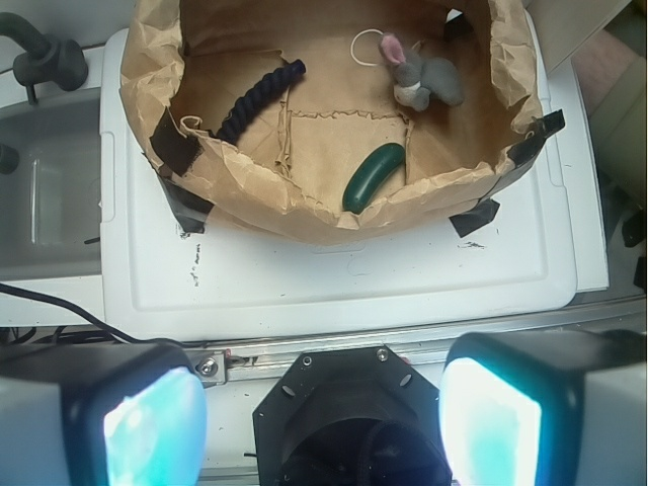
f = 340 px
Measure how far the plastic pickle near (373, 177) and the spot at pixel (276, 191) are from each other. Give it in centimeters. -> approx. 12.8 cm
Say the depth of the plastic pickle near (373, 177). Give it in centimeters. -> approx. 26.6 cm
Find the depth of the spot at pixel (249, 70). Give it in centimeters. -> approx. 29.3 cm
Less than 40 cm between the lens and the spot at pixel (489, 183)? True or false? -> true
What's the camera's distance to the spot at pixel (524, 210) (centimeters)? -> approx. 28.1 cm
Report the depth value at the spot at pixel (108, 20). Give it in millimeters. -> approx. 294 mm
